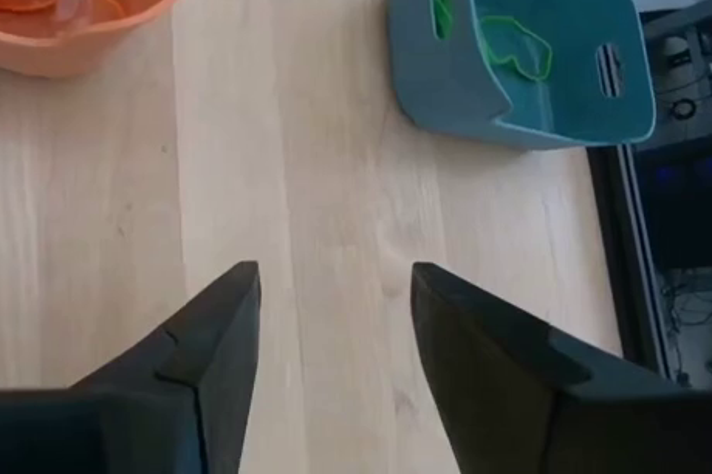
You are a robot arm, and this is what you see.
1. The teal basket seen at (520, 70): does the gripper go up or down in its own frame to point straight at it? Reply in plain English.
In the gripper's own frame, the vertical direction toward the teal basket seen at (520, 70) is up.
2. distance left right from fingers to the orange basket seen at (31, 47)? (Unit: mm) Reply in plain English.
The horizontal offset in the image from the tool tip to the orange basket seen at (31, 47) is 77 mm left.
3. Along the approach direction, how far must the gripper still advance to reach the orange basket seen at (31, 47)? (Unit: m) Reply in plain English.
Along the tool axis, the orange basket seen at (31, 47) sits beyond the tool tip by 0.039 m.
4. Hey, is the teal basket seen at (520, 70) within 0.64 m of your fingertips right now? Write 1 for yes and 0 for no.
1
